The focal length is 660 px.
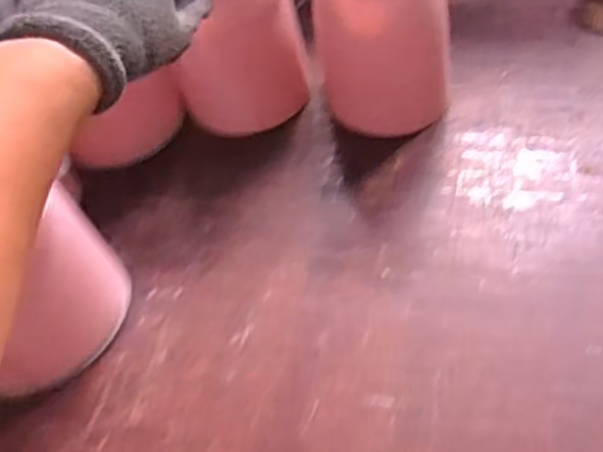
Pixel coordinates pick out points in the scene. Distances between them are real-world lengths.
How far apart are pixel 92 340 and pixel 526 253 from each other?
374mm

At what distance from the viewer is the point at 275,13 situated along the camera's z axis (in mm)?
646

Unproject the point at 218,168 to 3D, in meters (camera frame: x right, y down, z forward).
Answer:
(-0.079, -0.059, 0.708)

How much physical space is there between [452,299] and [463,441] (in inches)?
4.84

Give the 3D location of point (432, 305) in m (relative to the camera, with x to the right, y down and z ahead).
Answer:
(0.113, 0.068, 0.559)

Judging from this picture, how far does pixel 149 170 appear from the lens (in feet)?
2.37

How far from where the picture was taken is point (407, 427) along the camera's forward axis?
0.50 meters

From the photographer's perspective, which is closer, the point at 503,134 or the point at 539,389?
the point at 539,389

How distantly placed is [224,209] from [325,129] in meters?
0.14

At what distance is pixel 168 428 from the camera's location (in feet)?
1.79

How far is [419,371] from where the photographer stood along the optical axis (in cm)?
52.5

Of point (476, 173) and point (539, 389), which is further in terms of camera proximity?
point (476, 173)

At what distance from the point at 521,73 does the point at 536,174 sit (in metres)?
0.16

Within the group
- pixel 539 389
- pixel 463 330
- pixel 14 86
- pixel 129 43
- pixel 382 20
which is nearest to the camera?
pixel 14 86

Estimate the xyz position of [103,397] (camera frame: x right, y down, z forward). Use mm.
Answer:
(-148, 133, 571)

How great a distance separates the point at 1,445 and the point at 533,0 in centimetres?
70.9

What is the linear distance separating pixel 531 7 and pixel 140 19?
0.57 meters

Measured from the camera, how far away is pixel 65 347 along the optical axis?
58.8cm

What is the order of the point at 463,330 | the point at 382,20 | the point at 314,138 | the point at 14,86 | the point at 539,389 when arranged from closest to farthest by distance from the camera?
the point at 14,86, the point at 539,389, the point at 463,330, the point at 382,20, the point at 314,138

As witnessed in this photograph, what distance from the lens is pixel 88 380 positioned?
0.58 m

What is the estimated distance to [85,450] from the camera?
54.8cm

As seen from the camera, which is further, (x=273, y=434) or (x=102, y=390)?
(x=102, y=390)

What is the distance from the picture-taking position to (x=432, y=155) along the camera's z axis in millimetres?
659
